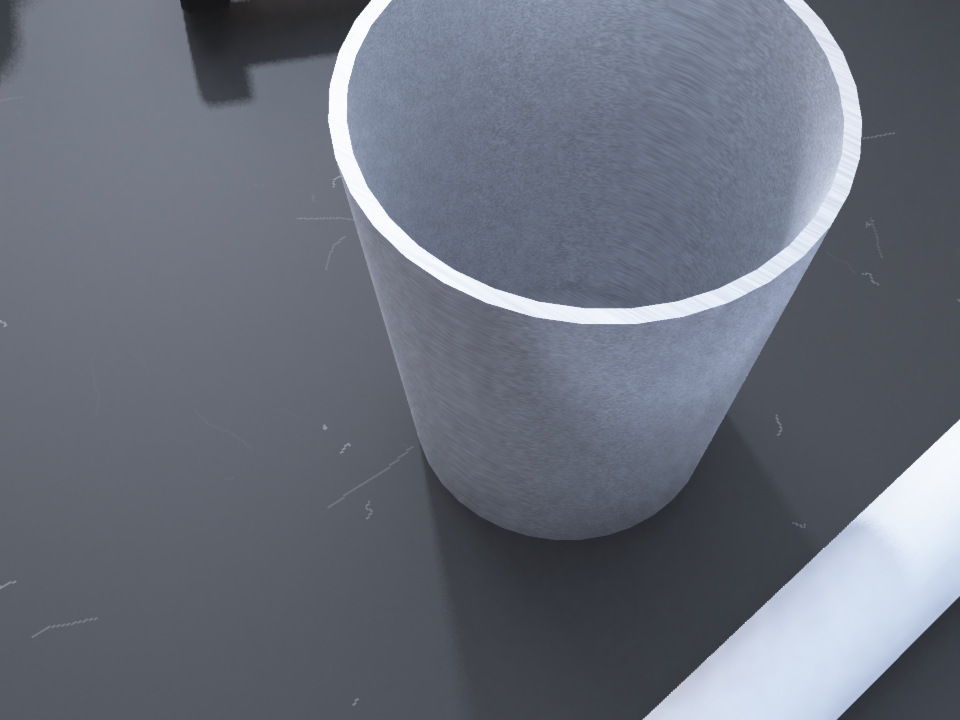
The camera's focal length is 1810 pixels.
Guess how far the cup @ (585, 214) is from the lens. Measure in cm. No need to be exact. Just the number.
38
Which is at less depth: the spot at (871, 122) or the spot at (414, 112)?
spot at (414, 112)
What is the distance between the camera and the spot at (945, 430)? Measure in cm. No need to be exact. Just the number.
39
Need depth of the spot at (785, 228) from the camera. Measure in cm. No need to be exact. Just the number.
33
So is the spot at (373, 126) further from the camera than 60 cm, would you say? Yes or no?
No
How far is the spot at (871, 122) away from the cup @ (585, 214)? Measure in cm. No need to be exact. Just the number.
9
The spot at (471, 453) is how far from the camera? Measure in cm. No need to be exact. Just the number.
35
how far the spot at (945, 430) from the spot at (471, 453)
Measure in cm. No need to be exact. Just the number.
11
